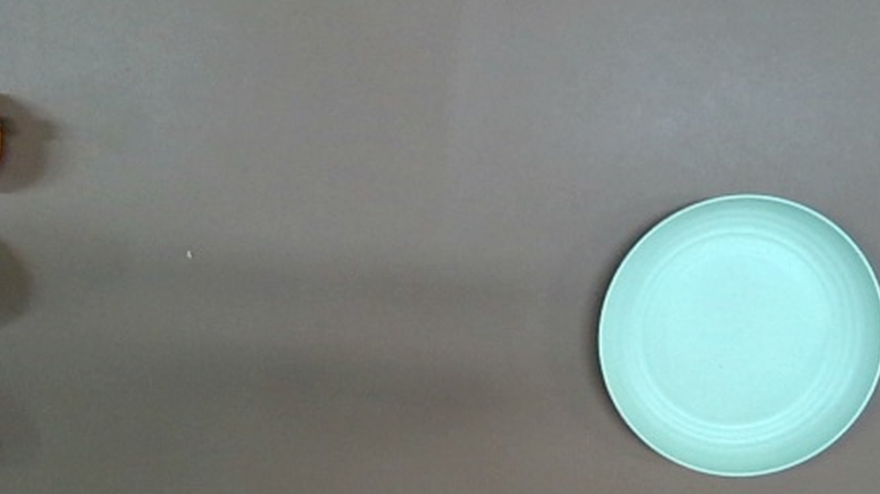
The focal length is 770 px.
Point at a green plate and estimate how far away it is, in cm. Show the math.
Pixel: (744, 323)
Edges: (742, 196), (742, 475)
Size in pixels = 475 - 196 = 279 px
Physical size ~ 22.5 cm
Distance = focal length * physical size / size in pixels = 770 * 22.5 / 279 = 62.1 cm
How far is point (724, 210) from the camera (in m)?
0.601
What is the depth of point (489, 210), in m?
0.613
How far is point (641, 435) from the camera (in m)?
0.613
